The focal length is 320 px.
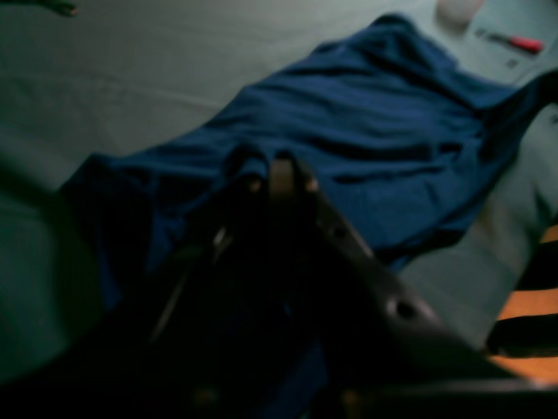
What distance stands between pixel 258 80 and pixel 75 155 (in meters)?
0.218

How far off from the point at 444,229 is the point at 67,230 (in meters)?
0.374

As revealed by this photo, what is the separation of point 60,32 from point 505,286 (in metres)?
0.557

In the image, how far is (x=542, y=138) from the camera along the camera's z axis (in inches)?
20.16

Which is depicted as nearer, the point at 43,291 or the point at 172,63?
the point at 43,291

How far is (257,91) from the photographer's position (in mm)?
366

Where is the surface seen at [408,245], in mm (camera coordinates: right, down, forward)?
(138, 38, 336)

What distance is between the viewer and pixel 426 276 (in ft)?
1.068

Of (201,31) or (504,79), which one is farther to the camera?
(504,79)

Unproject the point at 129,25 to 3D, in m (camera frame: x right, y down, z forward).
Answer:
(-0.173, -0.213, 0.366)

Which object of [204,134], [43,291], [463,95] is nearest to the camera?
[43,291]

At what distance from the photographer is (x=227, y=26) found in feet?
1.360

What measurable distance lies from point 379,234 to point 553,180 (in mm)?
339

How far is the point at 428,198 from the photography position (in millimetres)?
373

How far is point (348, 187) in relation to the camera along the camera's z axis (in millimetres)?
347

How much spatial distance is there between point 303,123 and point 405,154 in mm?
137

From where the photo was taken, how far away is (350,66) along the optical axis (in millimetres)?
435

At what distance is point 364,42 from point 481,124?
8.23 inches

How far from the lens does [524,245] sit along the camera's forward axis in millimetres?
386

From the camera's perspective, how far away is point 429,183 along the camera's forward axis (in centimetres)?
38.4

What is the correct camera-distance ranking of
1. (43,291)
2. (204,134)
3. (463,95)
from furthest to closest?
1. (463,95)
2. (204,134)
3. (43,291)

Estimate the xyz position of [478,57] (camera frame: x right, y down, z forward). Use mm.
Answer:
(361, -275, 570)

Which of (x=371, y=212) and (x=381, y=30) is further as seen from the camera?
(x=381, y=30)
